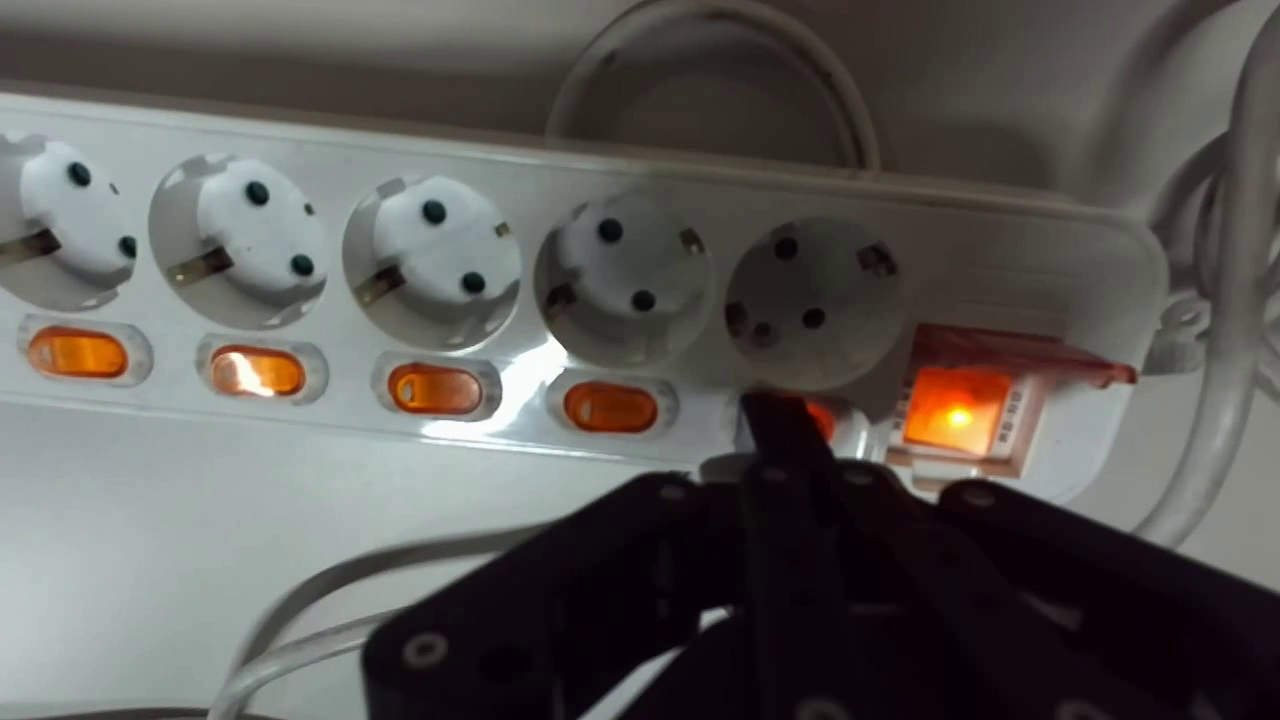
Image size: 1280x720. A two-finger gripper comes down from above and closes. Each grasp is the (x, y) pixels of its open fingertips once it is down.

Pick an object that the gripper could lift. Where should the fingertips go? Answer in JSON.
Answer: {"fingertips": [[1020, 292], [1045, 411]]}

